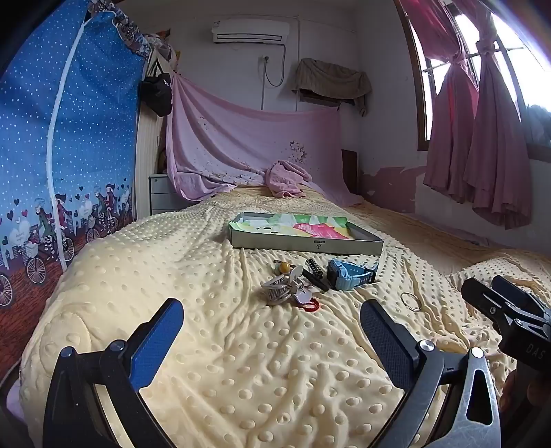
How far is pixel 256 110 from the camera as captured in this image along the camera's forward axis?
1.751 m

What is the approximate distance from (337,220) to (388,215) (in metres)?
0.868

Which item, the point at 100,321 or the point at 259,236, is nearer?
the point at 100,321

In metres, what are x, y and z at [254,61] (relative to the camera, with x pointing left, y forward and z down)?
(0.183, 1.601, -1.827)

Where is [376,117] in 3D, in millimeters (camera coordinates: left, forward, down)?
(-986, 1574, -1154)

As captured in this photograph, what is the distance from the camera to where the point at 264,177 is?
5.298 feet

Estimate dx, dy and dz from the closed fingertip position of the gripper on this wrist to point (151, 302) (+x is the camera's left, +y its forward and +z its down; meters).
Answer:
(0.113, 0.038, 0.024)

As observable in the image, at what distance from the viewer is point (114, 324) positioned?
0.376ft

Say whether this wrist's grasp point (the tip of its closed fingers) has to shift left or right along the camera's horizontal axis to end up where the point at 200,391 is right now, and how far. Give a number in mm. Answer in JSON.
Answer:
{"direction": "left", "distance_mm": 60}

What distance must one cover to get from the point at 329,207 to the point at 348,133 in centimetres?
130.2

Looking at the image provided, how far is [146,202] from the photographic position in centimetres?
140.4

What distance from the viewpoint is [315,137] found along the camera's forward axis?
1.874 m

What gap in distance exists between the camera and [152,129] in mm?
1309

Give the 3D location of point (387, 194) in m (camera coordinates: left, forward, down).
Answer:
(-0.982, 1.593, -0.385)

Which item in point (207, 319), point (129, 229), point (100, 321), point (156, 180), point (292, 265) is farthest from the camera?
point (156, 180)

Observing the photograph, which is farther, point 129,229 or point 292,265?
point 129,229

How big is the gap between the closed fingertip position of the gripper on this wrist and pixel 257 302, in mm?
146

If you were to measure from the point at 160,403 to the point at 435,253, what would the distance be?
918 mm

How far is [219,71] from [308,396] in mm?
2404

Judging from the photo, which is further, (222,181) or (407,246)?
(222,181)

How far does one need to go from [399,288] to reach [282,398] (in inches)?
10.73

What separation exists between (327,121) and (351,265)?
200.7cm

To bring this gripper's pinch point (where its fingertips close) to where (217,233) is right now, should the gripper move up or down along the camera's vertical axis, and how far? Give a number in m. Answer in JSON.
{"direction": "up", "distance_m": 0.050}

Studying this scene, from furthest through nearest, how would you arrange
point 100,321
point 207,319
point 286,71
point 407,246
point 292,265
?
point 286,71, point 407,246, point 292,265, point 207,319, point 100,321

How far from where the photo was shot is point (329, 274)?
324 mm

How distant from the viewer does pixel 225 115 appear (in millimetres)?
1684

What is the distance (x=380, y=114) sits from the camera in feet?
4.972
